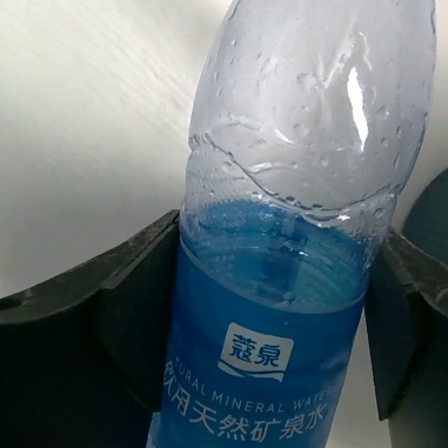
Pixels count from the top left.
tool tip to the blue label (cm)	5
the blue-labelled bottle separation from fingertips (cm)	5
